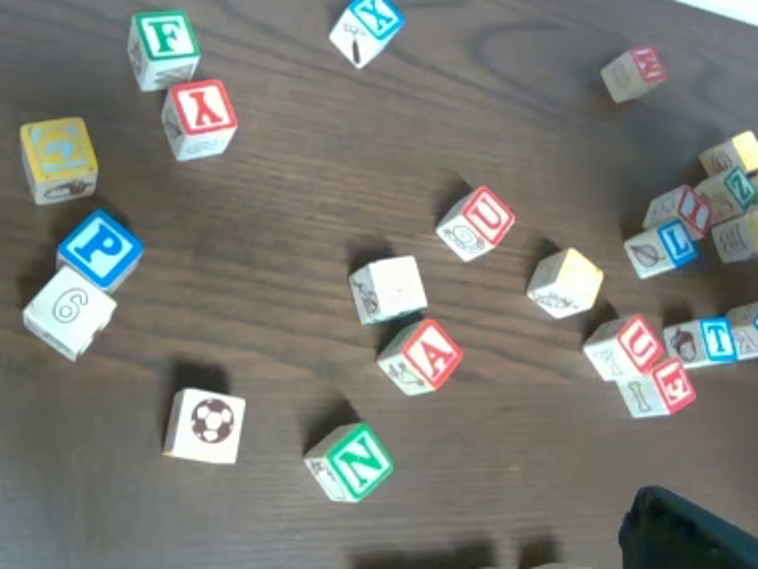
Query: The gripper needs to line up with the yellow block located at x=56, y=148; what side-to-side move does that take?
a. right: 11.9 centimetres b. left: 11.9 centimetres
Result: b
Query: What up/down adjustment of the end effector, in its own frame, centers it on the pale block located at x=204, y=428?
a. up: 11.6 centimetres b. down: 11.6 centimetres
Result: b
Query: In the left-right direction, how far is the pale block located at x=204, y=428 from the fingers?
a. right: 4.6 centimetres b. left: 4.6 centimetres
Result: b
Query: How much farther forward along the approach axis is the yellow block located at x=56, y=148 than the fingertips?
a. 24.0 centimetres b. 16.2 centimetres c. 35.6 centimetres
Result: a
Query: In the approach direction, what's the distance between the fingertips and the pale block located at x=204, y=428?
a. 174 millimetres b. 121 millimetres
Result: a
